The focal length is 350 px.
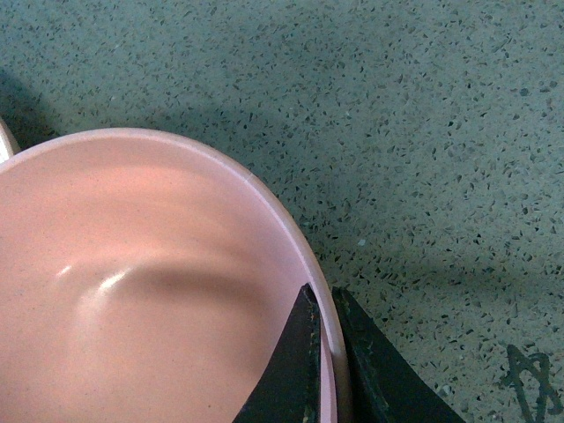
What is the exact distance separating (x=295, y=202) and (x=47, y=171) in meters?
0.09

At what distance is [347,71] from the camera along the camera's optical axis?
0.16m

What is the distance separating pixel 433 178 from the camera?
144 millimetres

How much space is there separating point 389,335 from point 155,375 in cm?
9.0

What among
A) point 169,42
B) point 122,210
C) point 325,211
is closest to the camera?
point 122,210

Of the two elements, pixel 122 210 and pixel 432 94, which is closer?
pixel 122 210

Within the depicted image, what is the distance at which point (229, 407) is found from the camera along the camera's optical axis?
12.5cm

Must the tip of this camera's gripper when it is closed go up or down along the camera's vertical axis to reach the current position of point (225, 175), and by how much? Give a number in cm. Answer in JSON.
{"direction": "up", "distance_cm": 3.3}

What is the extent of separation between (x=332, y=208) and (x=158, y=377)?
0.10 m

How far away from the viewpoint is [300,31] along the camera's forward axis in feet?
0.55

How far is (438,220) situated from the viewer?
0.14m

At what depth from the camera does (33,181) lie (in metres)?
0.11

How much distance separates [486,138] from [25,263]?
7.30 inches

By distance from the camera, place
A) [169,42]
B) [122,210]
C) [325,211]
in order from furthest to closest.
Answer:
[169,42] > [325,211] > [122,210]

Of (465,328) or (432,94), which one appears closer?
(465,328)

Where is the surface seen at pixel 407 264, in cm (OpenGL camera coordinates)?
(4.9, -2.0, -13.9)

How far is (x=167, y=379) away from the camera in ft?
0.43

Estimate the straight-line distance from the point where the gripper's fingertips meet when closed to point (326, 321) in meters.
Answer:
0.02

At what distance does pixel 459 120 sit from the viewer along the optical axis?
0.15m

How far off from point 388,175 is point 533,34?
0.290 feet

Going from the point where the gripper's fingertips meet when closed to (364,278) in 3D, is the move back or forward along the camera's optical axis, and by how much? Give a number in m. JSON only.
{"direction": "forward", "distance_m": 0.040}

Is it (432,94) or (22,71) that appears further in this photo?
(22,71)

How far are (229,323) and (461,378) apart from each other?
0.288 ft

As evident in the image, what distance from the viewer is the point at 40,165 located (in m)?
0.11

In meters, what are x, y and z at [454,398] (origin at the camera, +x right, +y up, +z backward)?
(0.062, -0.067, -0.127)

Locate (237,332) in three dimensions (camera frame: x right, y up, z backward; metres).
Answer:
(-0.017, -0.044, -0.130)

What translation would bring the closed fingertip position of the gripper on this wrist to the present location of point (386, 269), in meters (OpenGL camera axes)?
(0.034, 0.001, -0.040)
